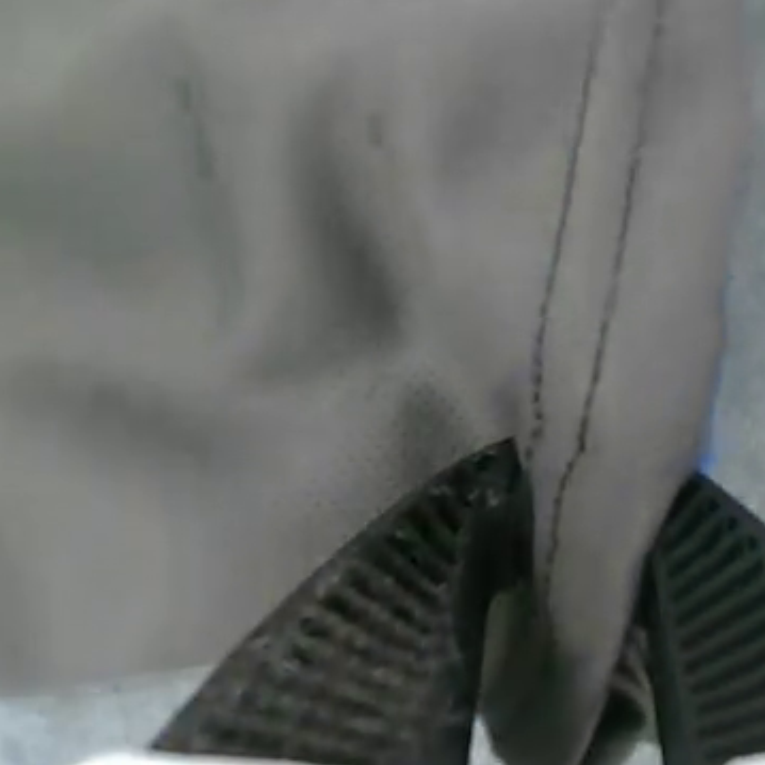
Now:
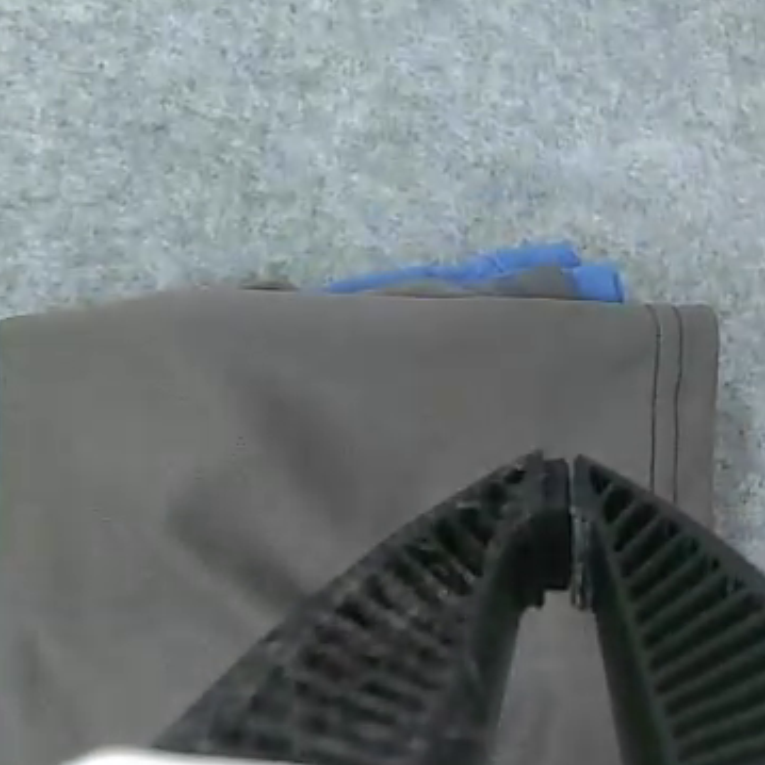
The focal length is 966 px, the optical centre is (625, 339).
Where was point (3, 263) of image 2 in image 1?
out of view
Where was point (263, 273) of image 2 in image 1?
out of view
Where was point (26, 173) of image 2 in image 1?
out of view
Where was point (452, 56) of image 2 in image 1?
out of view
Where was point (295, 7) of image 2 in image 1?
out of view
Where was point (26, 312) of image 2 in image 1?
out of view
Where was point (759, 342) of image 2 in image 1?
out of view
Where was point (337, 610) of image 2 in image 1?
on the gripper
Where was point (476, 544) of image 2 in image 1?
on the gripper
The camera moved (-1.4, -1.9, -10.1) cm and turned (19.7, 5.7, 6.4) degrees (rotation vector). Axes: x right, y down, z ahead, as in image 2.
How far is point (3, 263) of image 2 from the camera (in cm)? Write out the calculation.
In image 1: out of view, so can't triangulate
Depth ~ 25.4 cm
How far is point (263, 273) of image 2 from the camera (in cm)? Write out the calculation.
In image 1: out of view, so can't triangulate
Depth ~ 27.2 cm
